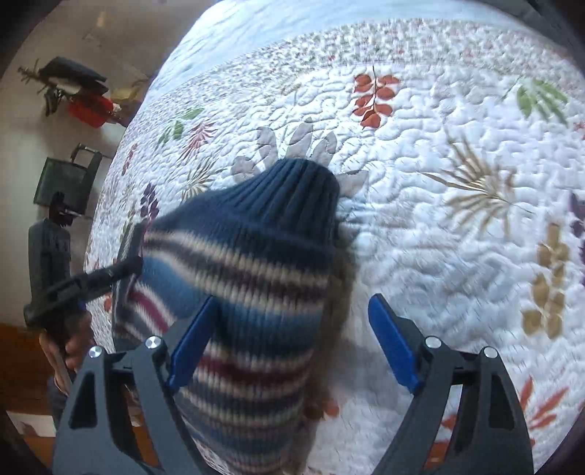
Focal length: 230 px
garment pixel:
x=252, y=263
